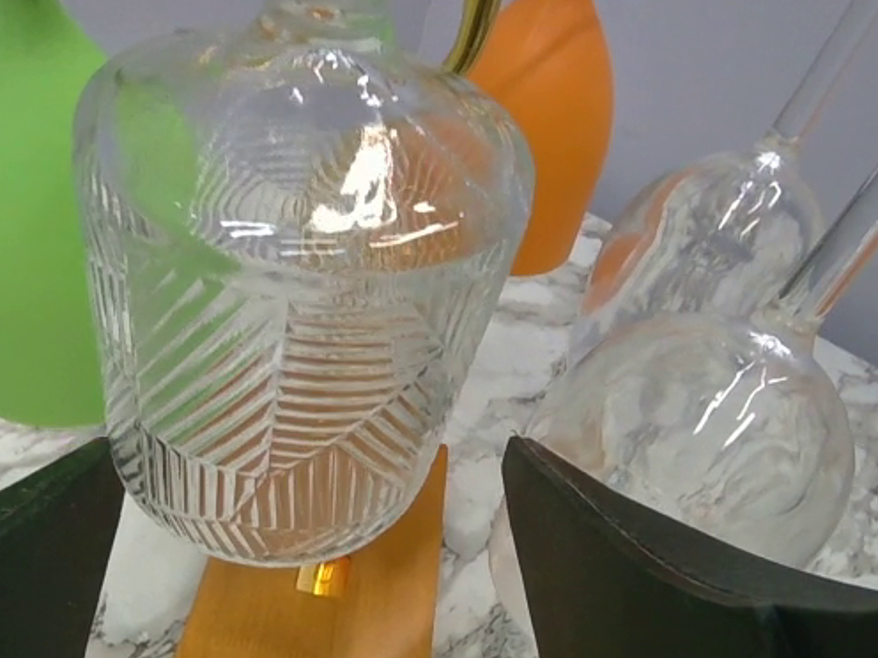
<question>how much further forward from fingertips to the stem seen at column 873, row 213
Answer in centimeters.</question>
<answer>1.6 cm in the pointing direction.</answer>
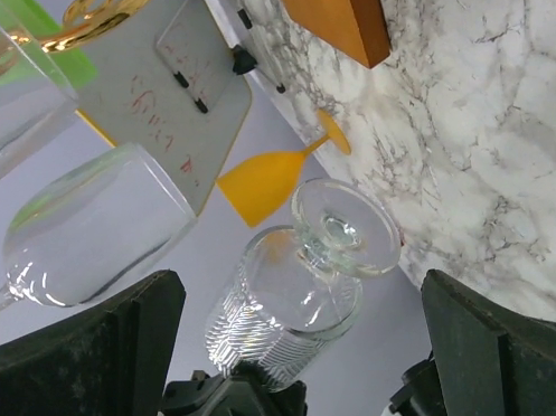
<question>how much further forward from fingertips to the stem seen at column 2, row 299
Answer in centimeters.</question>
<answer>3.9 cm in the pointing direction.</answer>
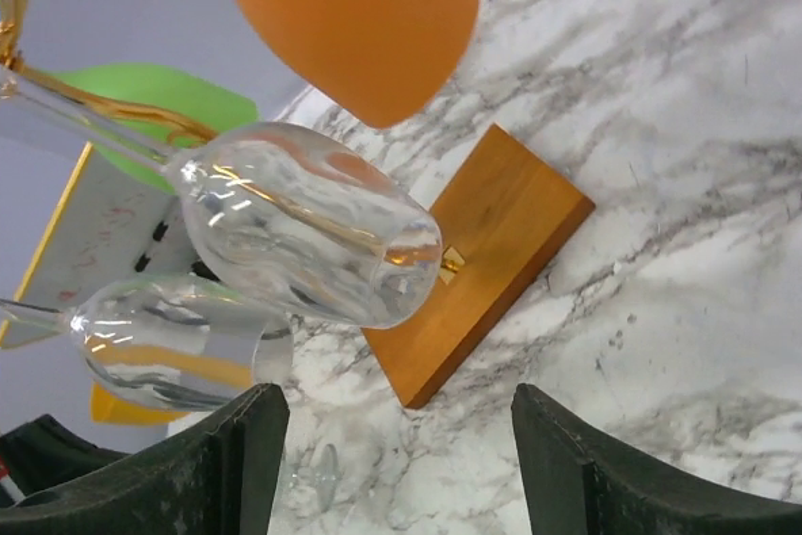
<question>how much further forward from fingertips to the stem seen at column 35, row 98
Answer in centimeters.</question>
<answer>14.8 cm in the pointing direction.</answer>
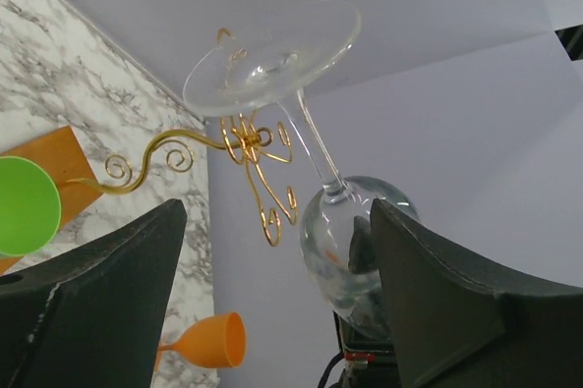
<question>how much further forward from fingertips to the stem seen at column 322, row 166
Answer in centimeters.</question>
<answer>2.3 cm in the pointing direction.</answer>
